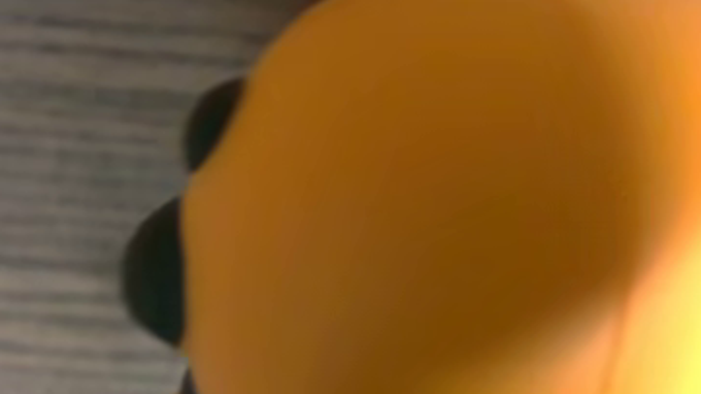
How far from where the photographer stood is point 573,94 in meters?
0.062

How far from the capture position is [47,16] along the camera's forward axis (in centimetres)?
11.7

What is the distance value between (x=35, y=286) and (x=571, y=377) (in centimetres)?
12.3

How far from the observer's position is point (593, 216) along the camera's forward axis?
0.059 m

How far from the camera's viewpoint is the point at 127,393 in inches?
6.01

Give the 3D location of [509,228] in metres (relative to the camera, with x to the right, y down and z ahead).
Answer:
(0.015, 0.003, 0.060)

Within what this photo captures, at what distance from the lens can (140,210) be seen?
0.430ft

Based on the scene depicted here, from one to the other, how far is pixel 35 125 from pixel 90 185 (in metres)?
0.014

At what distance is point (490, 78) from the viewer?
6.5cm

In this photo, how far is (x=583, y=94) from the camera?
62mm

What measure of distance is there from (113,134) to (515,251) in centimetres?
9.0

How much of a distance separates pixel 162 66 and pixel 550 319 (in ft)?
0.284

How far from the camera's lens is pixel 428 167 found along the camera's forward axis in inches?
2.49

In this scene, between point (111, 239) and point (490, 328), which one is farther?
point (111, 239)

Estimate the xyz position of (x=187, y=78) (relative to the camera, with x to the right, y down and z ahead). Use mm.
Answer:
(-29, -21, 118)

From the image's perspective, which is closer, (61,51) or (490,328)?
(490,328)

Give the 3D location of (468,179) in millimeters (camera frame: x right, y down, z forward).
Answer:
(12, -2, 62)

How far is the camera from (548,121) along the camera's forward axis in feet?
0.203

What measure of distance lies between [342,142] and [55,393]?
0.123 meters

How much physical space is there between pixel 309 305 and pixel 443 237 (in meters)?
0.016

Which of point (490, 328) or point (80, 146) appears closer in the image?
point (490, 328)
